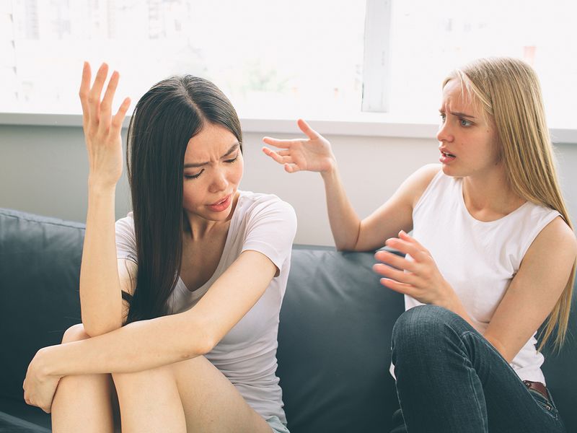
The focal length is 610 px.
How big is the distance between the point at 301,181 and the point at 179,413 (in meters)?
0.99

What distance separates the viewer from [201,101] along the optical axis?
1.28m

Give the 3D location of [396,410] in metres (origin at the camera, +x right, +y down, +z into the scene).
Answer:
(0.26, 0.47, 1.49)

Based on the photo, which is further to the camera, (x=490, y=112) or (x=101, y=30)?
(x=101, y=30)

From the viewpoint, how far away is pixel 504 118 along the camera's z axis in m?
1.30

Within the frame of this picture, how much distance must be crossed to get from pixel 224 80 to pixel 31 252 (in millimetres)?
904

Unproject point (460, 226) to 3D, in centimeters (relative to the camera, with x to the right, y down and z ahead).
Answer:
(40, 2, 143)

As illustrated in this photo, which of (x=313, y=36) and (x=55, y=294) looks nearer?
(x=55, y=294)

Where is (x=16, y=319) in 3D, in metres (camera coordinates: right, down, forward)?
(-0.77, 0.29, 1.74)

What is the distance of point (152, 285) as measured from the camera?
4.50 ft

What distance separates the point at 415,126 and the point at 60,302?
1.15 m

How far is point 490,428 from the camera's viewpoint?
1.21 metres

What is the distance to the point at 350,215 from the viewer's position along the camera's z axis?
1.63 m

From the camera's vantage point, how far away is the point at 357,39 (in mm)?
2066

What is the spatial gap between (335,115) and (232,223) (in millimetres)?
755

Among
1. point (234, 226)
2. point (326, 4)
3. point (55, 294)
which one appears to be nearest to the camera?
point (234, 226)

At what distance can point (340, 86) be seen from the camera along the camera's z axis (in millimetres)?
2125

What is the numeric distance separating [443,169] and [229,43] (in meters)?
1.10

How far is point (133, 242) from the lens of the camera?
1438 millimetres

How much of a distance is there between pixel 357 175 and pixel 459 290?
650 millimetres

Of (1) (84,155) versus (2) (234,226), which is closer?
(2) (234,226)

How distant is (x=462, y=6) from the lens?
6.41ft

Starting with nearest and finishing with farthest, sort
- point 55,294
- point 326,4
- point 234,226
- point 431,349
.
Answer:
point 431,349 < point 234,226 < point 55,294 < point 326,4
